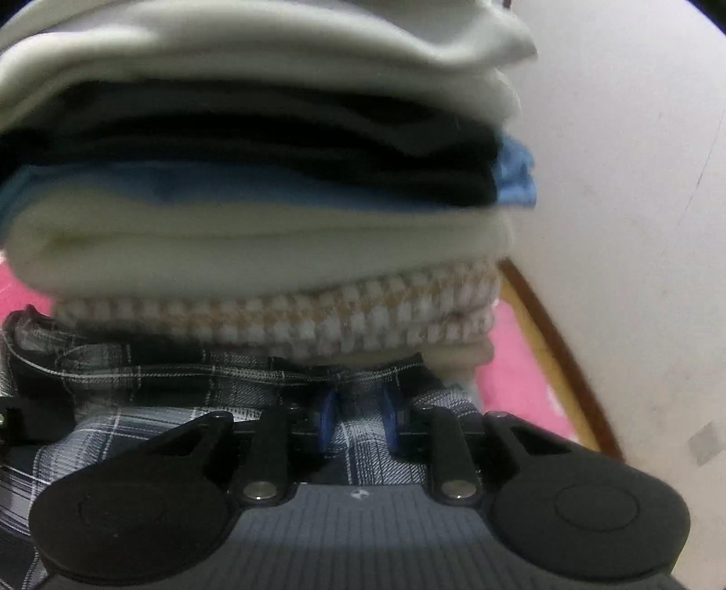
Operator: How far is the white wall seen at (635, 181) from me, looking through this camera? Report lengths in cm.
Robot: 69.1
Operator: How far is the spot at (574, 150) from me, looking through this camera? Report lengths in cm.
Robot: 92.3
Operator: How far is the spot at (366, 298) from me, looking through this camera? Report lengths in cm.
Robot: 12.9
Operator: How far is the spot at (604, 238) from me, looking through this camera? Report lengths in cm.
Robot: 84.5
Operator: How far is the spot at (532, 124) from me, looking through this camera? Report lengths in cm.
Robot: 112.3
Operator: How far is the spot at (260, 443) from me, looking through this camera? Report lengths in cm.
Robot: 7.1
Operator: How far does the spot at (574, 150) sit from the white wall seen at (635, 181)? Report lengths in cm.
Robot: 30.1
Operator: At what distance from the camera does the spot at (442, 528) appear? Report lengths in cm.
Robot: 4.7
